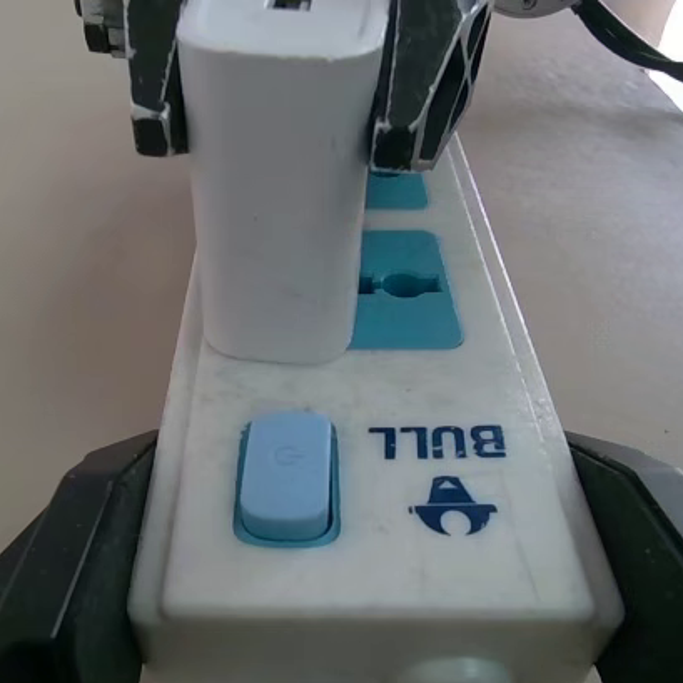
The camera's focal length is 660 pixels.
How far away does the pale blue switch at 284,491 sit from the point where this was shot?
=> Close to 8 cm.
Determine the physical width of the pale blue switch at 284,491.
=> Somewhere near 1 cm.
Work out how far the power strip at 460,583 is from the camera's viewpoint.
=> It's about 8 cm away.
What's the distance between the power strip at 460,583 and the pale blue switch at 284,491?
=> 2 cm or so.
